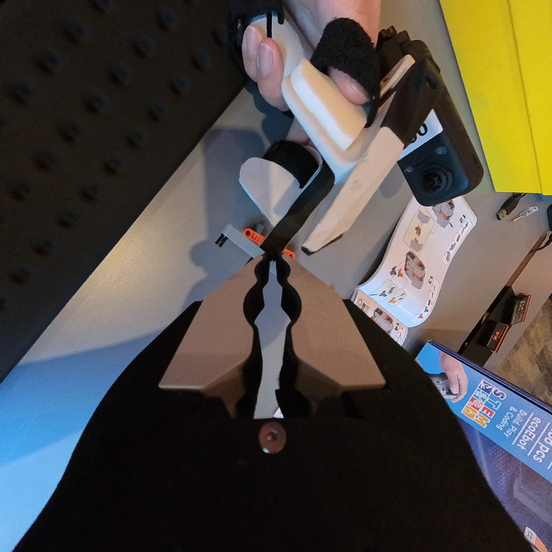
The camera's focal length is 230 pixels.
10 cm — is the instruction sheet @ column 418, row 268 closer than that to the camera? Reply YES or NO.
NO
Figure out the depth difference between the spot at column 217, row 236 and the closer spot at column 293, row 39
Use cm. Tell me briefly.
7.2 cm.
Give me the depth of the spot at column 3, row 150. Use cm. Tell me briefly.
Approximately 12.3 cm.
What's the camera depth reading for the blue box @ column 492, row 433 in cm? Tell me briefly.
Somewhere near 25.9 cm.
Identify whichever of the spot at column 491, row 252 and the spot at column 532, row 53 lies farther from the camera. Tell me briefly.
The spot at column 491, row 252 is further away.
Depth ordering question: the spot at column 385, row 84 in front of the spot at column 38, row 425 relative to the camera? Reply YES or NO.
YES
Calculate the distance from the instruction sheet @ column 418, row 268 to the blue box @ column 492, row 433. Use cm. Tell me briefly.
approx 19.8 cm
